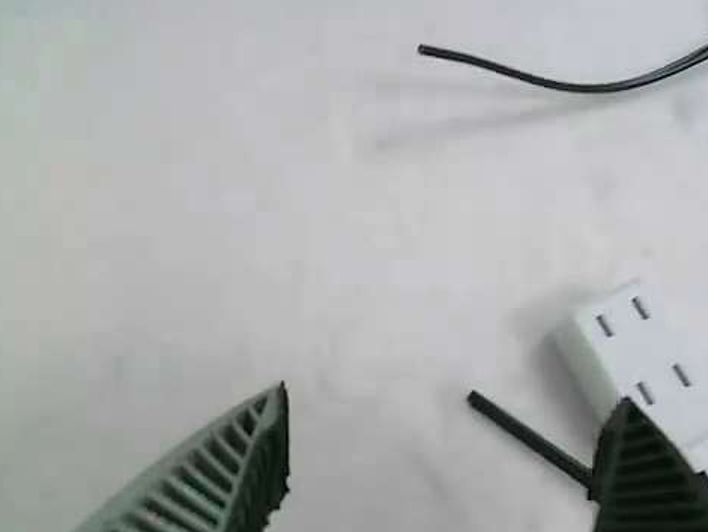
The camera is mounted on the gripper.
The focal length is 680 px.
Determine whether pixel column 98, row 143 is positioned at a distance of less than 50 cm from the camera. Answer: yes
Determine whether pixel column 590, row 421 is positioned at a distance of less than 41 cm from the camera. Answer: yes
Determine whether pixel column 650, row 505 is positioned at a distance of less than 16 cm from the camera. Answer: yes
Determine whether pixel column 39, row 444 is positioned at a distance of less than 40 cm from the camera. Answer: yes
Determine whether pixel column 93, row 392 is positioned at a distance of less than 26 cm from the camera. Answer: yes
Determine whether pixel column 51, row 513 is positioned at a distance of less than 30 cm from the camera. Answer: yes
